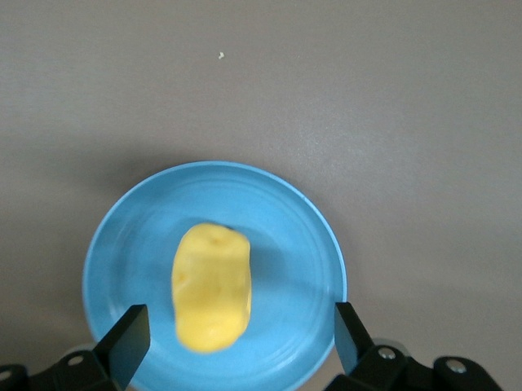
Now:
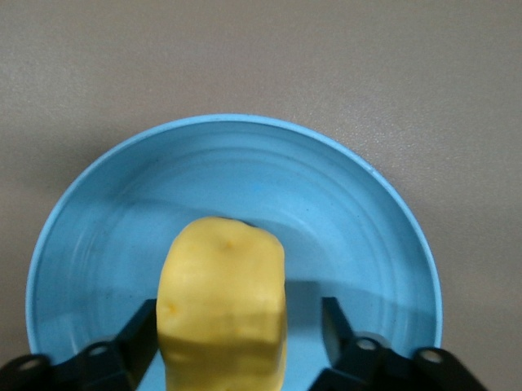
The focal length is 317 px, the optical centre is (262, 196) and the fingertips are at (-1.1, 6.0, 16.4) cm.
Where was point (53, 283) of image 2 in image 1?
[103, 258]
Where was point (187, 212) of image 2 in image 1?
[191, 217]
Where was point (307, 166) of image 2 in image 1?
[267, 192]
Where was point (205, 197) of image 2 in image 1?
[203, 209]
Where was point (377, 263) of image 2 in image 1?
[311, 254]
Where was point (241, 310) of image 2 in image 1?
[223, 278]
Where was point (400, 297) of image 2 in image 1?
[324, 274]
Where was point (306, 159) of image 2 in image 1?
[266, 188]
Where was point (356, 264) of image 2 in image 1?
[298, 254]
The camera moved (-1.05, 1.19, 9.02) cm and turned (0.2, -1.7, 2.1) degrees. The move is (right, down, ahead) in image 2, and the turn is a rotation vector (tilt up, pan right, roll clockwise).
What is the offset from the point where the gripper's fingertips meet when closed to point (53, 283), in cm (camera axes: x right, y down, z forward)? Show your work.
Match in image 1: (103, 258)
Lens distortion: small
With the camera's turn undone = (103, 258) rotated by (-0.2, 1.7, -2.1) degrees = (117, 264)
Disparity in x = 117 - 53 = 64 px
Pixels from centre = 117 - 262 = -145 px
Depth = (focal length * move right - pixels from centre * move ahead) / disparity = (317 * (-1.05) - (-145) * 9.02) / 64 = (-332.85 - (-1307.9)) / 64 = 975.05 / 64 = 15.2 cm
Right of the camera ~ -10.2 cm
Down from the camera ~ 4.2 cm
From the fingertips = (right, down, depth) - fingertips = (-10.2, 4.2, 15.2) - (-1.1, 6.0, 16.4) = (-9.1, -1.8, -1.2) cm
Between the fingers? no
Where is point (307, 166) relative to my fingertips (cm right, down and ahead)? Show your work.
Match in image 1: (267, 192)
Lens distortion: small
With the camera's turn undone = (267, 192) rotated by (-0.2, 1.7, -2.1) degrees = (276, 193)
Disparity in x = 276 - 307 = -31 px
Pixels from centre = 276 - 262 = 14 px
Depth = (focal length * move right - pixels from centre * move ahead) / disparity = (317 * (-1.05) - 14 * 9.02) / (-31) = (-332.85 - 126.28) / (-31) = -459.13 / (-31) = 14.8 cm
Right of the camera = (x - centre x) * depth / focal length = (307 - 262) * 14.8 / 317 = 2.1 cm
Down from the camera = (y - centre y) * depth / focal length = (166 - 196) * 14.8 / 317 = -1.4 cm
From the fingertips = (right, down, depth) - fingertips = (2.1, -1.4, 14.8) - (-1.1, 6.0, 16.4) = (3.2, -7.4, -1.6) cm
Between the fingers? no
